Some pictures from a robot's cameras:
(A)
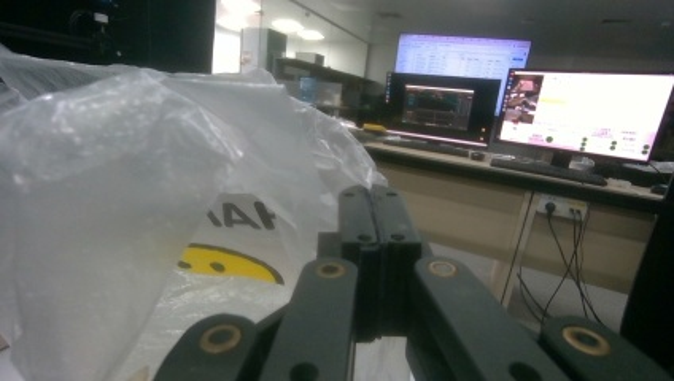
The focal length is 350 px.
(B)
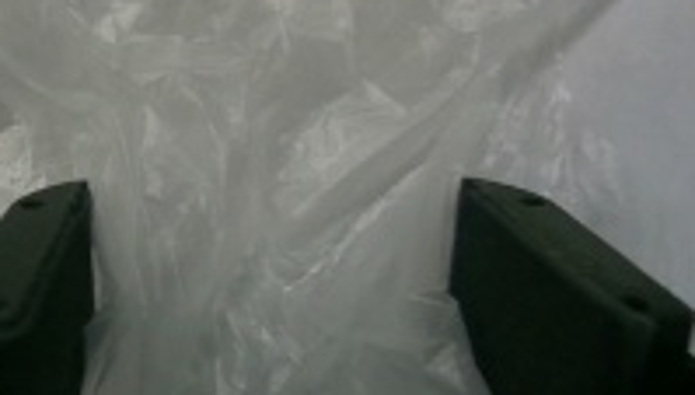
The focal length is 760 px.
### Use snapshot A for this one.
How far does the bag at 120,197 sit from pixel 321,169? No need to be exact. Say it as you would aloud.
Eighty millimetres.

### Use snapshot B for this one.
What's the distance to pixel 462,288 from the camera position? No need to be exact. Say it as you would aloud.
Ninety-seven millimetres.

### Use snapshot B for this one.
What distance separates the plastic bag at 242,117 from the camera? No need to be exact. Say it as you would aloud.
Ninety-eight millimetres.

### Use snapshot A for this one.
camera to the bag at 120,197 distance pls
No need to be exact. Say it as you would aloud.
One hundred thirty-one millimetres.

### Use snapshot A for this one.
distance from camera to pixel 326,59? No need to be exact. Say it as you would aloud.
Five thousand one hundred seventy-three millimetres.

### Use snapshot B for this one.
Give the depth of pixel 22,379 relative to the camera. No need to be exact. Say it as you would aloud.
Sixty-four millimetres.

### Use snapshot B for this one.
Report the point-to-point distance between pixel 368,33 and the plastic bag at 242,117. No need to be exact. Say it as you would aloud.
Twenty-one millimetres.

